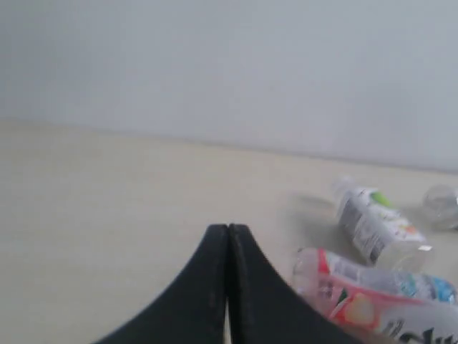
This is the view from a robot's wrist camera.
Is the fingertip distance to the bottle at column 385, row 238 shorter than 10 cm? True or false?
False.

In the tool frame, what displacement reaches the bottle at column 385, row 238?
18.2 cm to the right; 16.3 cm down; 25.4 cm forward.

